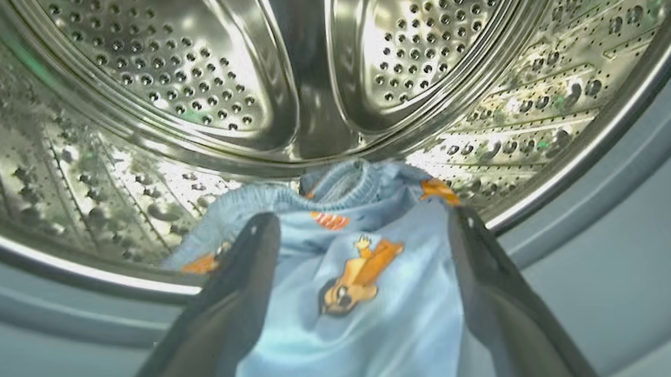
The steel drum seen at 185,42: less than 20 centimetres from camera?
no
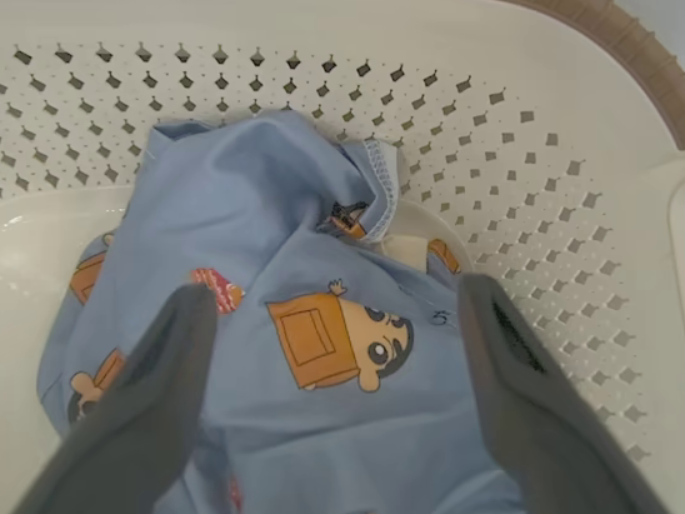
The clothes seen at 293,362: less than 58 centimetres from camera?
yes
